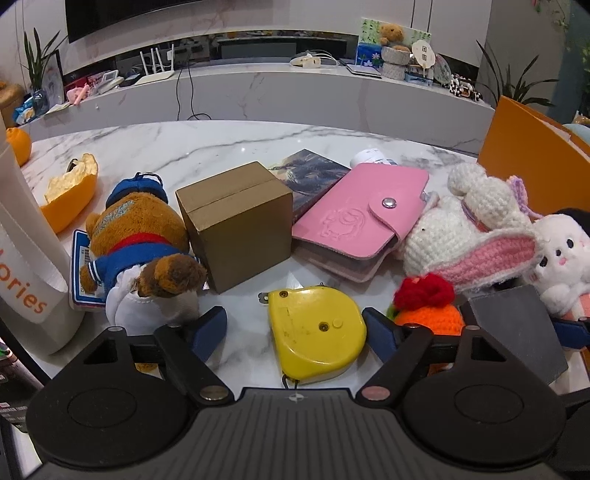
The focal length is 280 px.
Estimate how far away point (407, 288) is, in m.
0.135
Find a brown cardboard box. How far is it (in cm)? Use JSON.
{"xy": [235, 225], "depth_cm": 14.5}
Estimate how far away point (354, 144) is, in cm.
32.7
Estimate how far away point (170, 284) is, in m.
0.093
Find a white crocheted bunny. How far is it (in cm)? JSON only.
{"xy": [471, 221], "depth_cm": 15.4}
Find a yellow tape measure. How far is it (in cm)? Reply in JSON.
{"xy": [315, 334], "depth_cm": 13.3}
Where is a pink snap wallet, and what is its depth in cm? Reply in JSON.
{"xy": [360, 218], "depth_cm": 17.5}
